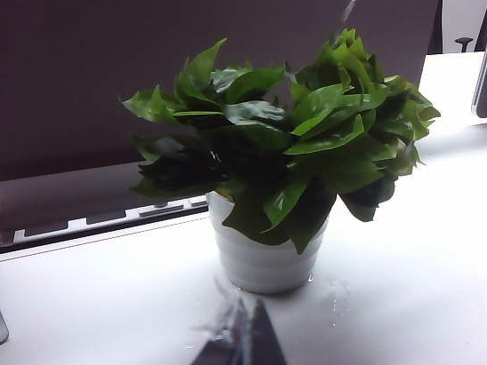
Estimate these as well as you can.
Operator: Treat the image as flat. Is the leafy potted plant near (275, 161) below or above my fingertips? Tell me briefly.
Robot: The leafy potted plant near (275, 161) appears above the fingertips in the image.
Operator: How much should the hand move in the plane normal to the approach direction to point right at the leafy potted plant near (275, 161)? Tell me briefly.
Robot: Shift 0.1 cm to the left and 8.3 cm down.
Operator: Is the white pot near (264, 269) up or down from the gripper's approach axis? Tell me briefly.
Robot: It's down in the gripper's frame.
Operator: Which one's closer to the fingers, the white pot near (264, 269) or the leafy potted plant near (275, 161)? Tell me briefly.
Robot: Looks like the leafy potted plant.
